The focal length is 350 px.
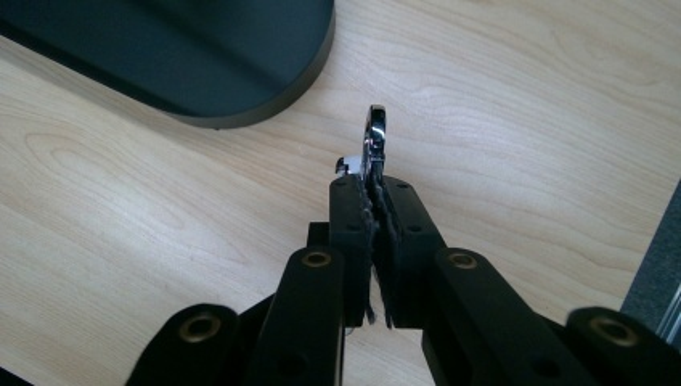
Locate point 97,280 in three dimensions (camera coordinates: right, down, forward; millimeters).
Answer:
(-160, 58, 229)

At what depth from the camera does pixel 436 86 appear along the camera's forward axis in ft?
0.77

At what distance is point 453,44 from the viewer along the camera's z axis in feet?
0.77

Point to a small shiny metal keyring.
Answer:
(373, 140)

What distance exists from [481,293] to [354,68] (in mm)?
200

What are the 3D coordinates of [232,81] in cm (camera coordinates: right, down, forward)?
(-7.2, -7.5, 23.3)

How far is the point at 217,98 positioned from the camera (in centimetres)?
23.3

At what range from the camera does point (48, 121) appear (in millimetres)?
235

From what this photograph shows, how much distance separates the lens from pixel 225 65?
23.4 centimetres

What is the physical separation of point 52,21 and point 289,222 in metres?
0.21

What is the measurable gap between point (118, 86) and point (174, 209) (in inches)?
3.64

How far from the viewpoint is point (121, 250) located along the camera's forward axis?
0.23 metres

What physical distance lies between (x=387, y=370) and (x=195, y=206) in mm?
165

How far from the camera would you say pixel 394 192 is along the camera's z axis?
0.10 m

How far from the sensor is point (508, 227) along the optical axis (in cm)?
22.8
